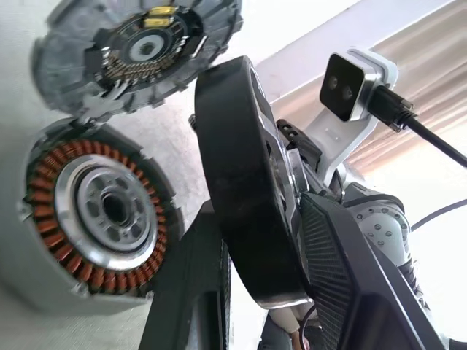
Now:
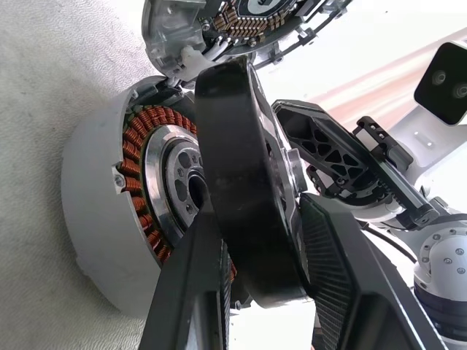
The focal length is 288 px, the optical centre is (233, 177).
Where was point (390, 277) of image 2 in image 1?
on the gripper
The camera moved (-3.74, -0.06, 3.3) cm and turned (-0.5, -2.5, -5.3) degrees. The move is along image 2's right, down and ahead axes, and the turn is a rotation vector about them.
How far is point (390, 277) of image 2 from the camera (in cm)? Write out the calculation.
In image 1: it moves with the camera, so can't triangulate
Depth ≈ 6.0 cm
